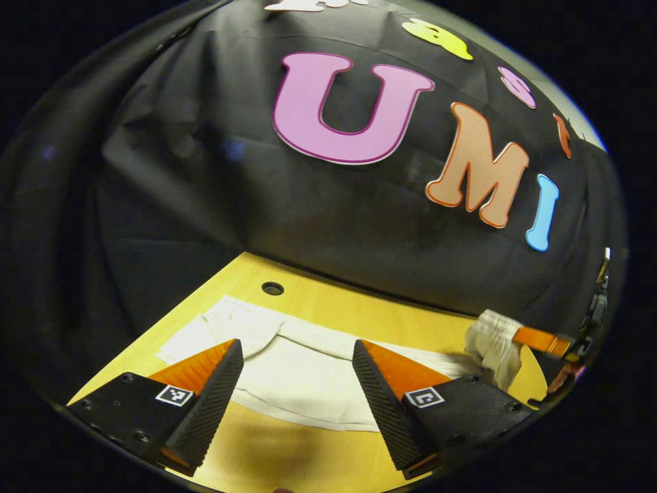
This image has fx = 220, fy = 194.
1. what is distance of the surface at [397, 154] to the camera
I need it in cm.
35.4
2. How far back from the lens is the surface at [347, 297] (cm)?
48.2
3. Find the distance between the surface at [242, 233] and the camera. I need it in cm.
48.9
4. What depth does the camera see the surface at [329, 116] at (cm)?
33.1
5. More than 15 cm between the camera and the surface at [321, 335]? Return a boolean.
True
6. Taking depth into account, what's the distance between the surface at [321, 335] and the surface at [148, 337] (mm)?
285
